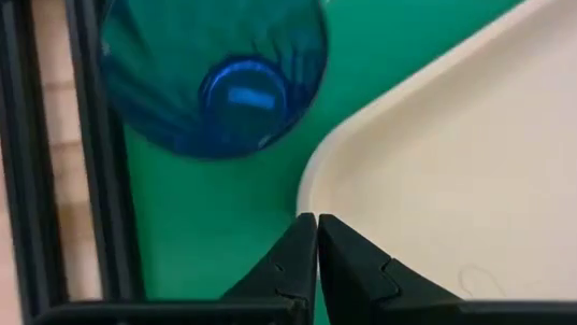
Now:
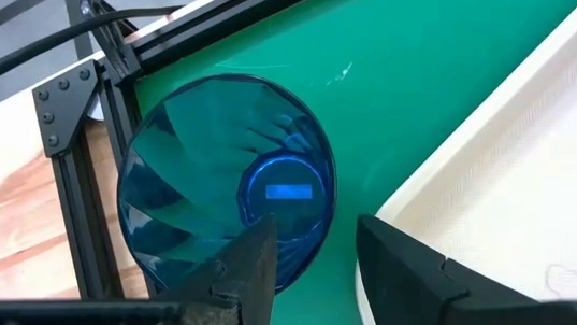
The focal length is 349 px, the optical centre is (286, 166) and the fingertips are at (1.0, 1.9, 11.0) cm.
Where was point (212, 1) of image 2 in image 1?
out of view
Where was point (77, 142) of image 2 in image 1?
out of view
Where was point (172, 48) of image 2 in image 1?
out of view
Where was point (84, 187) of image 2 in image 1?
[21, 46]
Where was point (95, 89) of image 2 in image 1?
out of view
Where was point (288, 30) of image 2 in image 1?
out of view
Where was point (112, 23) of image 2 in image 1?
out of view
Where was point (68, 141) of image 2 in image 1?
out of view
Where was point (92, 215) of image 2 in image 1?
[27, 81]
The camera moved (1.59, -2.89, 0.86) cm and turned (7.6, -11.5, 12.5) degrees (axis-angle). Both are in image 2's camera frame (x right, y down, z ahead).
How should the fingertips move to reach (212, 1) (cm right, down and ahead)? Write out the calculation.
Same point in image 1: out of view, so can't triangulate
Depth by eye: about 25.3 cm
Right of the camera = (x - centre x) * depth / focal length = (212 - 286) * 25.3 / 349 = -5.4 cm
Down from the camera = (y - centre y) * depth / focal length = (1 - 166) * 25.3 / 349 = -12.0 cm
From the fingertips = (right, down, depth) - fingertips = (-5.4, -12.0, 25.3) - (1.0, 1.9, 11.0) = (-6.4, -13.9, 14.3) cm
Would the fingertips close on that exact spot? no
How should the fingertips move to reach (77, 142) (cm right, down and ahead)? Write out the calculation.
Same point in image 1: out of view, so can't triangulate
Depth by eye: about 27.1 cm
Right of the camera: about -16.4 cm
Down from the camera: about -1.9 cm
From the fingertips = (right, down, depth) - fingertips = (-16.4, -1.9, 27.1) - (1.0, 1.9, 11.0) = (-17.4, -3.8, 16.1) cm
Would the fingertips close on that exact spot? no
